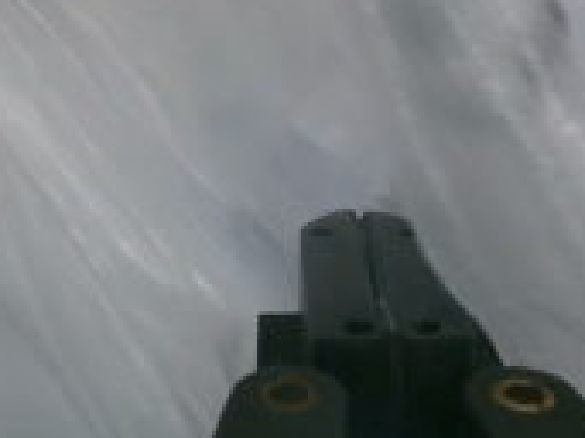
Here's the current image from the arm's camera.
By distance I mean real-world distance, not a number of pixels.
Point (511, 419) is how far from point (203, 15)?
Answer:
It comes to 10.8 cm.
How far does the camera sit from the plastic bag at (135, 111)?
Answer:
Close to 14.7 cm.
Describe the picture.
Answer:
A black two-fingered gripper is seen in front of a blurry, shiny, greyish-white surface that looks like wrinkled plastic.
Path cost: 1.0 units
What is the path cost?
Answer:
The path cost is 1.0 units.
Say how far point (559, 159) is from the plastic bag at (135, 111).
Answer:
Somewhere around 8.1 cm.
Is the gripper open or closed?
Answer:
The gripper is closed, or very nearly so.
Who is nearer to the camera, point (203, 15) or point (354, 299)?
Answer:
Should be point (354, 299).
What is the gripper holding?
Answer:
The gripper doesn't appear to be holding anything.
